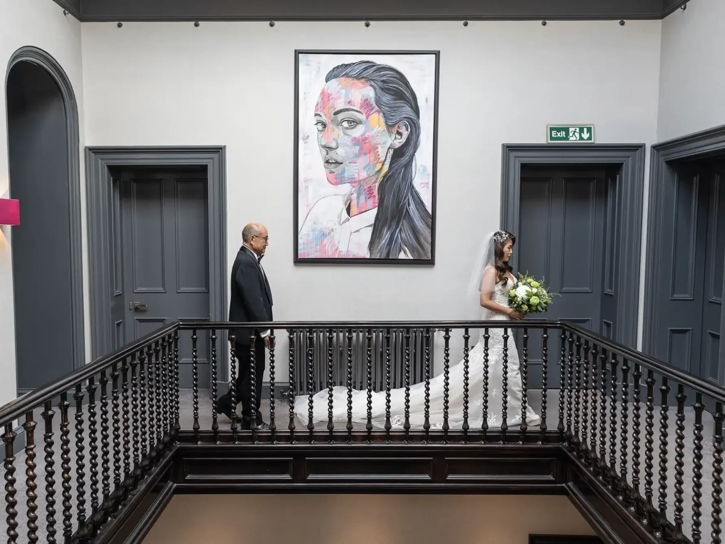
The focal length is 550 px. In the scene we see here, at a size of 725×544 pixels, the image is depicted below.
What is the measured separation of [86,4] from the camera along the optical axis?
5.68m

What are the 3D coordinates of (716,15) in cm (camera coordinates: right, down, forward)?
(309, -224, 478)

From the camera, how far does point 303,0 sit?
5.63 meters

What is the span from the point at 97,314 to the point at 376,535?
3.66m

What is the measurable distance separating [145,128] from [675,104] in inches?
212

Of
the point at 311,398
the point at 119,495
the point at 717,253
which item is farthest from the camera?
the point at 717,253

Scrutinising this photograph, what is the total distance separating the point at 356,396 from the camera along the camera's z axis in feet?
17.0

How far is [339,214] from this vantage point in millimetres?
5819

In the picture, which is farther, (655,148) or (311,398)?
(655,148)

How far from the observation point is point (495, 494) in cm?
448

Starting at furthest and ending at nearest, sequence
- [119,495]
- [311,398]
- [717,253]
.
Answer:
[717,253] → [311,398] → [119,495]

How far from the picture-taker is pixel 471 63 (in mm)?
5716

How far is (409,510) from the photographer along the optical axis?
541 cm

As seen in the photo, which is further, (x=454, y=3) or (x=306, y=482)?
(x=454, y=3)

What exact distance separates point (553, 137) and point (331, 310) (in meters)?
2.97

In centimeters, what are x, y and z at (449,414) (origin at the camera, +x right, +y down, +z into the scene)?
(77, 125, 483)

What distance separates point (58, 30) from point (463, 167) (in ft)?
13.7

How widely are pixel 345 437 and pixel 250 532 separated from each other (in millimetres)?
1800

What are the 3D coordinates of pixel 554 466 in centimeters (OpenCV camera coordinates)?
(156, 158, 446)

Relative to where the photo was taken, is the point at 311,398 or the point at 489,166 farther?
the point at 489,166

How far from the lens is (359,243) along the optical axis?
5.84 meters

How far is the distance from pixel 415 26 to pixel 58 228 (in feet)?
13.7

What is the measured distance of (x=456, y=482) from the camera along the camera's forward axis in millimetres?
4465
